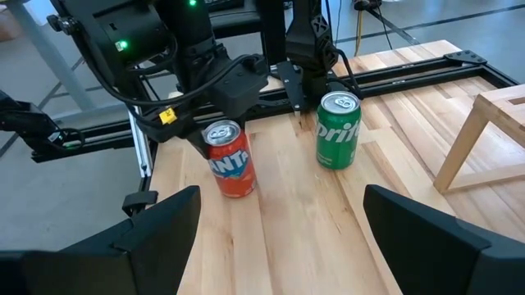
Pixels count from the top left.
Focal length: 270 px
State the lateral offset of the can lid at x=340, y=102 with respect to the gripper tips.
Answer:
10.6 cm right
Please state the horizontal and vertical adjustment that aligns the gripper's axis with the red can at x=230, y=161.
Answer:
5.3 cm left, 9.3 cm down
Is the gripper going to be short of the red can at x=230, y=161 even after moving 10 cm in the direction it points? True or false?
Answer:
True
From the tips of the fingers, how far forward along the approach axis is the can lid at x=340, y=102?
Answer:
29.5 cm
